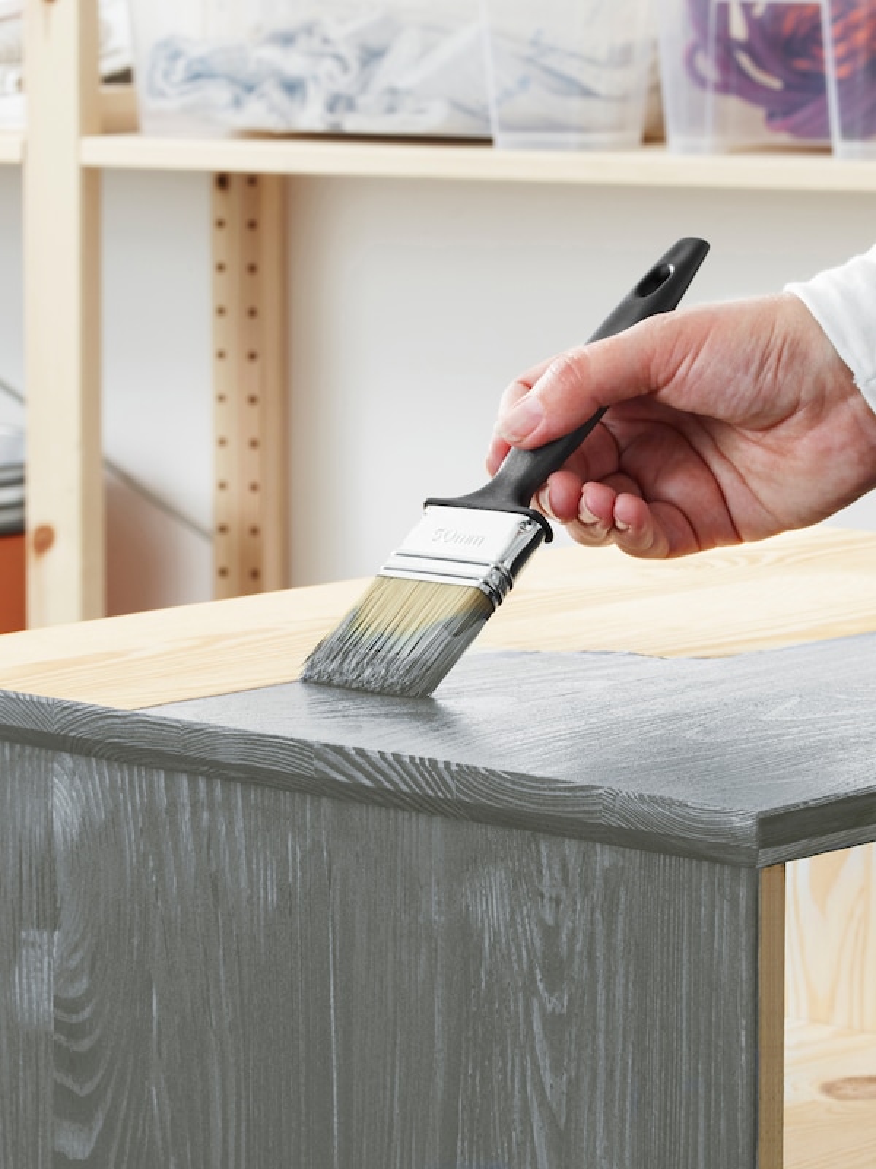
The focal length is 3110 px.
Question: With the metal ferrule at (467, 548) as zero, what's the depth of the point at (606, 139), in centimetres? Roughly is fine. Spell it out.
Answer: Fifty-seven centimetres

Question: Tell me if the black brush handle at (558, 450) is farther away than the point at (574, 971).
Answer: Yes

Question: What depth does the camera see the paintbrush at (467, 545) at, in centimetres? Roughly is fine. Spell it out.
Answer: One hundred six centimetres

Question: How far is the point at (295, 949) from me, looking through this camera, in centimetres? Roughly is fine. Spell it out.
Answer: Ninety-six centimetres

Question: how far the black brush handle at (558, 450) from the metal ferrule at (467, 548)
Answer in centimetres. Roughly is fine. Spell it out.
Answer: Six centimetres

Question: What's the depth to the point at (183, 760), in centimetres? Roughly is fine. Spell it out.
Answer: Ninety-seven centimetres

